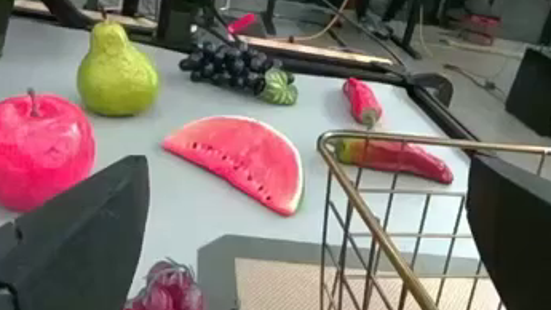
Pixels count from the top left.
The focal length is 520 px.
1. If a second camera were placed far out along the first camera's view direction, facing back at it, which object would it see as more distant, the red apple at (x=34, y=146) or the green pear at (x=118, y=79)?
The red apple.
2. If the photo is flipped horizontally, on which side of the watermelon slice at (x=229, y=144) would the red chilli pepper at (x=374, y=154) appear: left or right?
Left.
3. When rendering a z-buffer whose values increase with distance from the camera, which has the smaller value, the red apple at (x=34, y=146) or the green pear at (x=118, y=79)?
The red apple.
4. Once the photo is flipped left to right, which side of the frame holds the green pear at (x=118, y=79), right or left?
Right.
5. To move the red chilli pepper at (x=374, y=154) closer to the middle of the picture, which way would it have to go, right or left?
Left.
